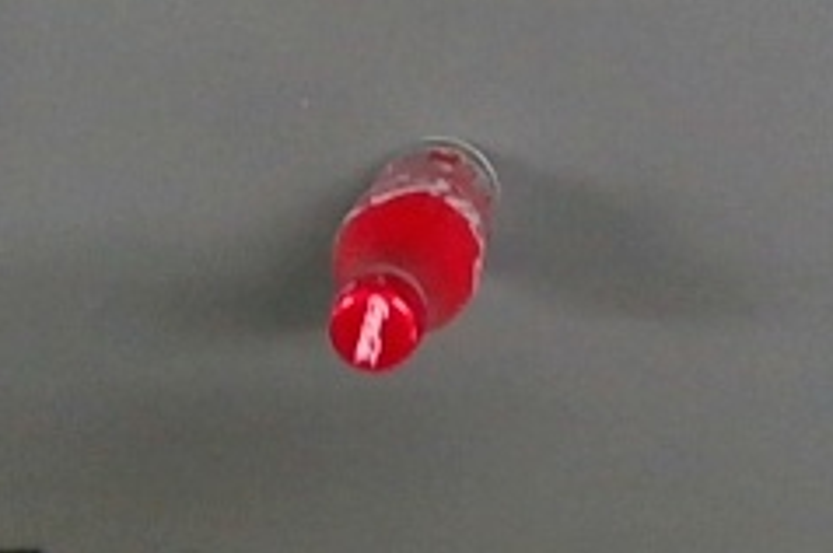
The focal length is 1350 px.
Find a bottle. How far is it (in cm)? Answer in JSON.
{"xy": [411, 239], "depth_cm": 44.4}
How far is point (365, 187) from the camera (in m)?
0.579
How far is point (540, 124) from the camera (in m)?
0.575
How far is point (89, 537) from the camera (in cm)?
60.2
